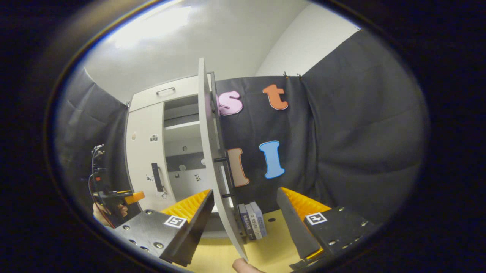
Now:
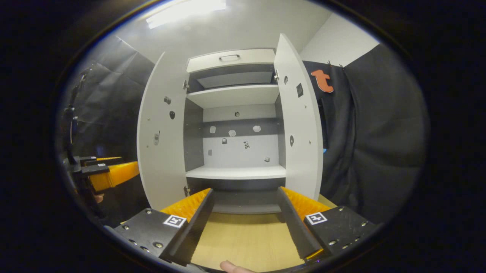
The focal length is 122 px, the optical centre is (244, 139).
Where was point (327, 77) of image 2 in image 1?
[281, 92]
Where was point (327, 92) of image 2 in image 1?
[281, 109]
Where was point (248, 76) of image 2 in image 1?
[187, 108]
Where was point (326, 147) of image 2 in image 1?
[285, 168]
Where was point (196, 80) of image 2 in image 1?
hidden
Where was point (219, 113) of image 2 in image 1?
[168, 148]
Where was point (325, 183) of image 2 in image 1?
hidden
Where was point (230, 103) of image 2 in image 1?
[174, 138]
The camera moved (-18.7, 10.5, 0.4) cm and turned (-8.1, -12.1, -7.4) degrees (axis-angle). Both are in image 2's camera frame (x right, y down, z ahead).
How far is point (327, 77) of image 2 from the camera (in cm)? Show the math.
Same point in image 1: (281, 92)
Lens distortion: too large to triangulate
Depth by eye ~ 77.0 cm
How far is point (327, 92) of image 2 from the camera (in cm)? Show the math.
Same point in image 1: (281, 109)
Lens distortion: too large to triangulate
Depth by eye ~ 77.4 cm
